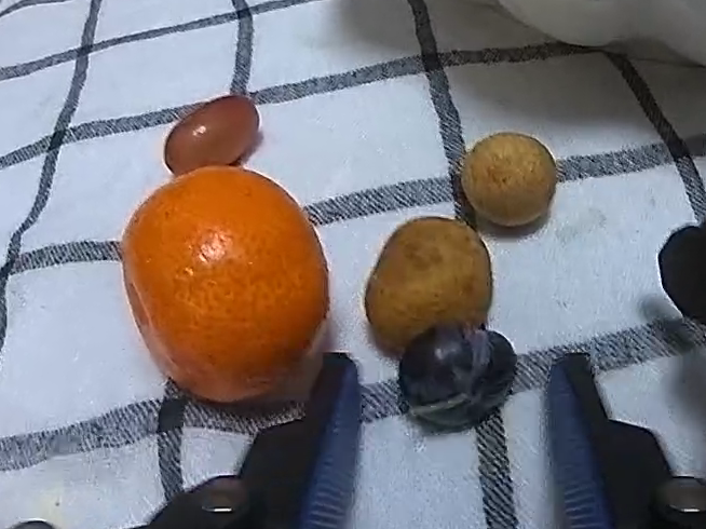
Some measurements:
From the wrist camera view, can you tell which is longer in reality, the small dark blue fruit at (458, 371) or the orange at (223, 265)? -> the orange
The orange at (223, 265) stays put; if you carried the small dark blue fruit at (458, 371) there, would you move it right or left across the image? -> left
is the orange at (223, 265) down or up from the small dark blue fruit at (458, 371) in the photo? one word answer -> up
